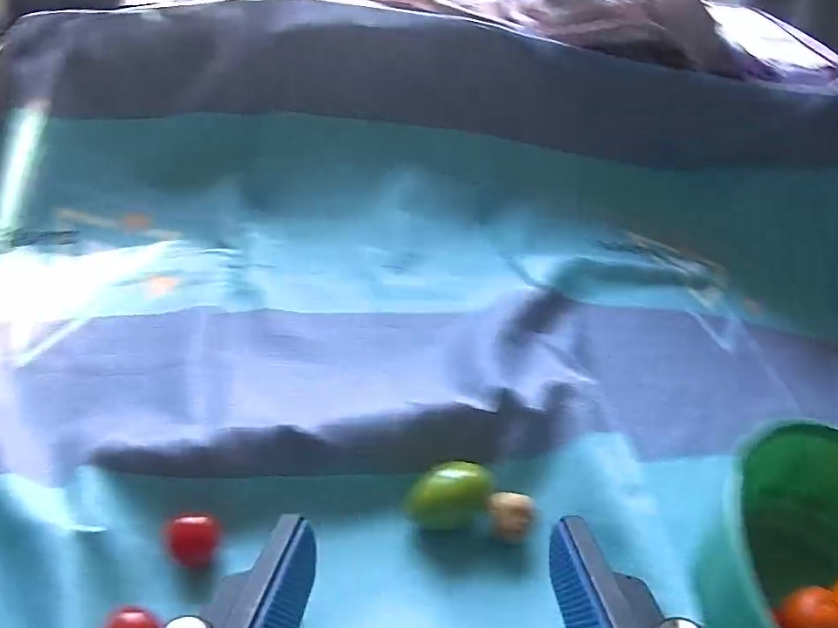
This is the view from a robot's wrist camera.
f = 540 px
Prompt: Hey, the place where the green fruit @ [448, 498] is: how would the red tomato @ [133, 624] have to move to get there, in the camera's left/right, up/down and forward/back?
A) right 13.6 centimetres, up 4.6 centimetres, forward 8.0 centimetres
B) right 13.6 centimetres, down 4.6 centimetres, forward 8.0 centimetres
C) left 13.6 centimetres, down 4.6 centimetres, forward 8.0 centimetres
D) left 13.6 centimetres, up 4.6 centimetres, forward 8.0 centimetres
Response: A

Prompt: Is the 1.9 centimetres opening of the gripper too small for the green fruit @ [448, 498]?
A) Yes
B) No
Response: A

